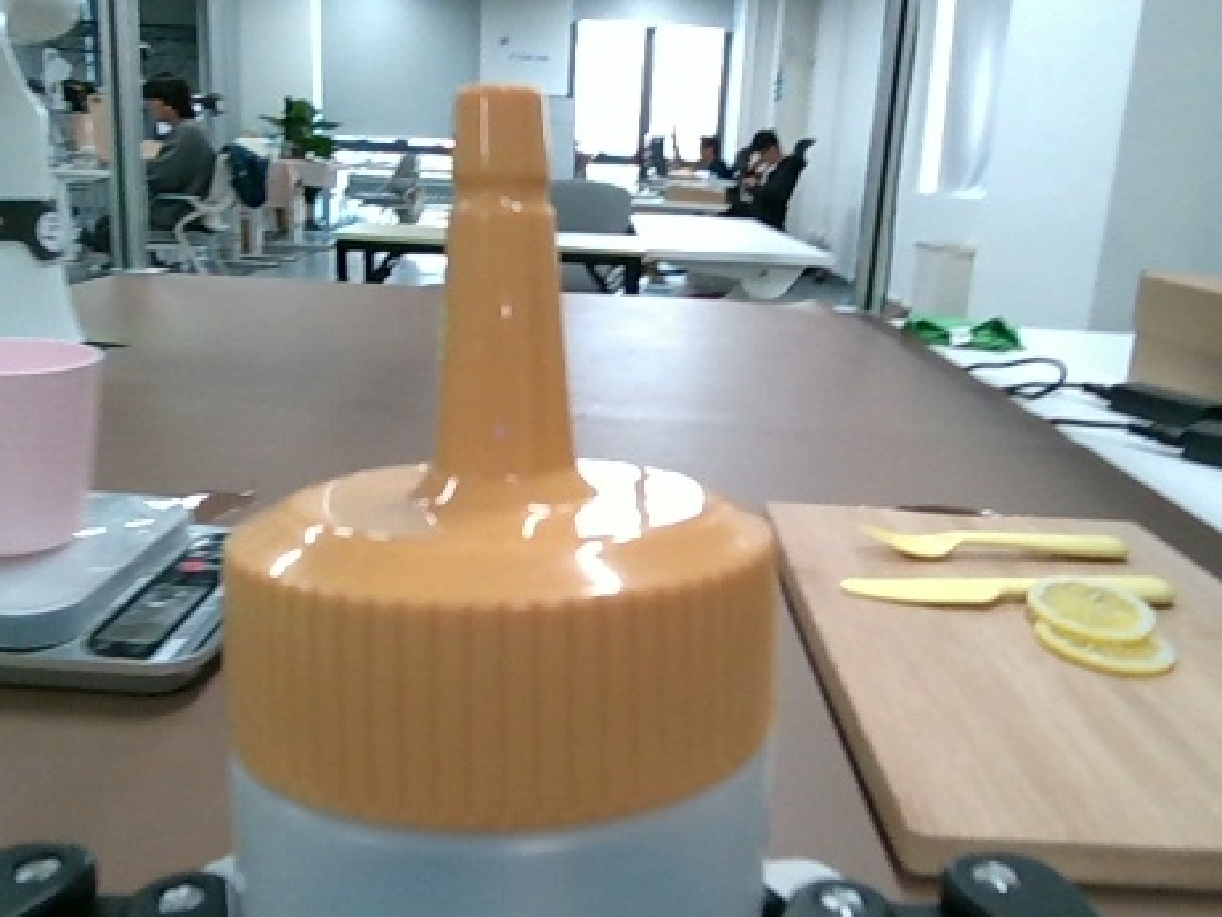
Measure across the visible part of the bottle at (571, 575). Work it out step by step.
Real size ~ 4.7 cm
Edges: (229, 575), (775, 575)
Size in pixels = 775 - 229 = 546 px
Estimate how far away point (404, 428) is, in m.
0.828
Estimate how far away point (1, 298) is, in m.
0.929
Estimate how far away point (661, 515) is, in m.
0.092
